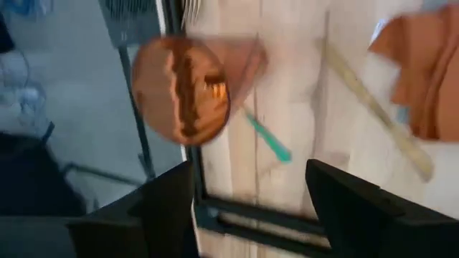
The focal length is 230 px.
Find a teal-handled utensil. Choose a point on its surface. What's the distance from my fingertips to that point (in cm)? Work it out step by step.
Where the fingertips would meet: pixel (252, 171), depth ≈ 11.0 cm
Teal-handled utensil: pixel (282, 153), depth ≈ 33.9 cm
Forward = object depth - fingertip depth = 33.9 - 11.0 = 22.9 cm
Right of the fingertips ≈ 6.5 cm
Down from the fingertips ≈ 1.3 cm
Distance = √(forward² + right² + down²) = √(22.9² + 6.5² + 1.3²) = 23.8 cm
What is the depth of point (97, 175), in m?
2.101
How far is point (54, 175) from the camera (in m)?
2.167
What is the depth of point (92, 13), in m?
1.360
